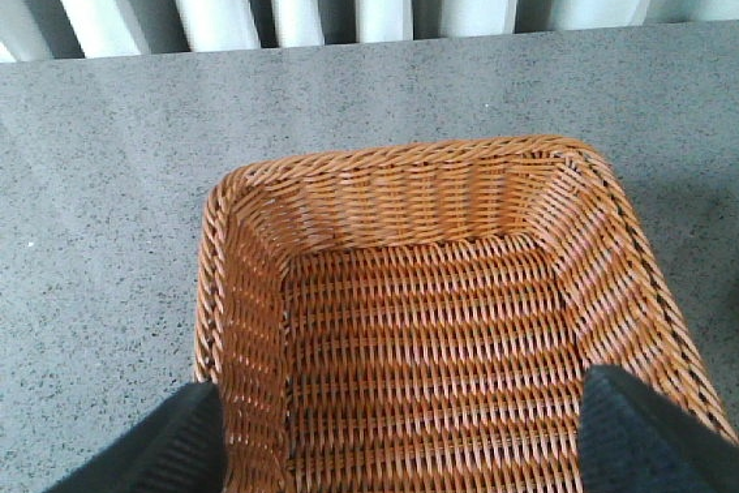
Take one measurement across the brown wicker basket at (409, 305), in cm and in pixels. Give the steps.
True size ≈ 24.4 cm
Opposite edges: (195, 365), (700, 362)
Apparent size = √((700 - 195)² + (365 - 362)²) = 505 px
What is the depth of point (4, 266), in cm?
42.3
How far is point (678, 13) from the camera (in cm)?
61.9
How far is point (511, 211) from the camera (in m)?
0.424
